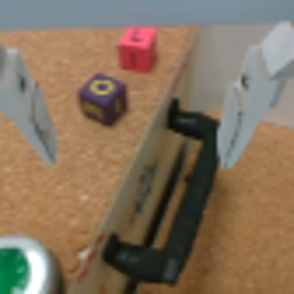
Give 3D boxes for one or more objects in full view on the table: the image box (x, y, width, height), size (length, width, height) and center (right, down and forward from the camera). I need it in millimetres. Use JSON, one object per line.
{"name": "purple letter cube", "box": [80, 74, 46, 52], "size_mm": [38, 35, 38], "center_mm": [-43, -45, 373]}

